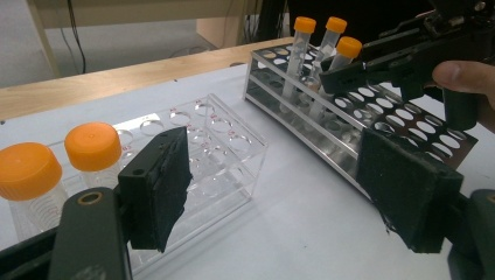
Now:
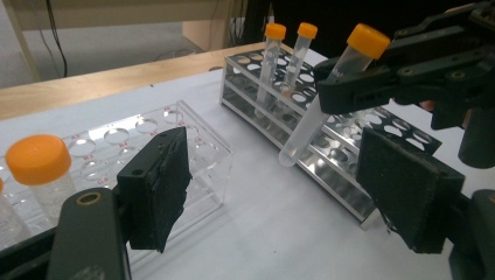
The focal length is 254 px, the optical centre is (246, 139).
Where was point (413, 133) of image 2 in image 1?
[447, 130]
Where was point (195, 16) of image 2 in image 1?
[210, 14]
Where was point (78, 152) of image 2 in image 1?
hidden
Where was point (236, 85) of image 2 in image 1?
[261, 80]
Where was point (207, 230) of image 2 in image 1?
[237, 223]
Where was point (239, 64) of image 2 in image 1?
[265, 59]
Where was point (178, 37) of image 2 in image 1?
[192, 35]
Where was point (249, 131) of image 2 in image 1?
[273, 126]
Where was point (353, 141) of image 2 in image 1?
hidden
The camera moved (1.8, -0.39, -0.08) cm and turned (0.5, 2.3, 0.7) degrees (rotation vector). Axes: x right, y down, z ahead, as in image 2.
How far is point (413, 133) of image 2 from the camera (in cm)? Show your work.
Same point in image 1: (447, 130)
Lens distortion: small
With the camera's turn undone = (447, 130) rotated by (-0.5, -2.3, -0.7) degrees = (431, 130)
Shift in x = 431 − 413 = 18 px
Pixels from centre = 431 − 246 = 185 px
Depth = (focal length × move right − pixels from centre × move ahead) ÷ shift = (254 × 1.8 − 185 × (-0.08)) ÷ 18 = (457.2 − (-14.8)) ÷ 18 = 472 ÷ 18 = 26.2 cm
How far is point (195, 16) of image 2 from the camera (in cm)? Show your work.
Same point in image 1: (210, 14)
Lens distortion: small
With the camera's turn undone = (210, 14) rotated by (-0.5, -2.3, -0.7) degrees = (198, 16)
Shift in x = 198 − 195 = 3 px, too small to triangulate
Depth ≈ 159.5 cm
